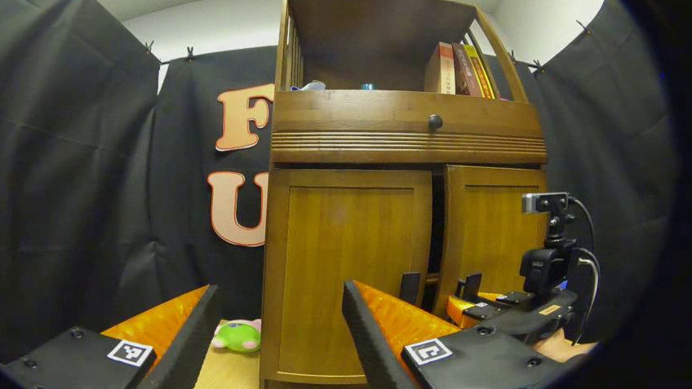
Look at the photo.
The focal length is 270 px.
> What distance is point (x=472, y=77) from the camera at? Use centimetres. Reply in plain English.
Its depth is about 60.4 centimeters.
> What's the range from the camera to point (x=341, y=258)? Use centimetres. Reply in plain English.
43.4 centimeters.
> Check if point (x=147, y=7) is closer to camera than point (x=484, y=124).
no
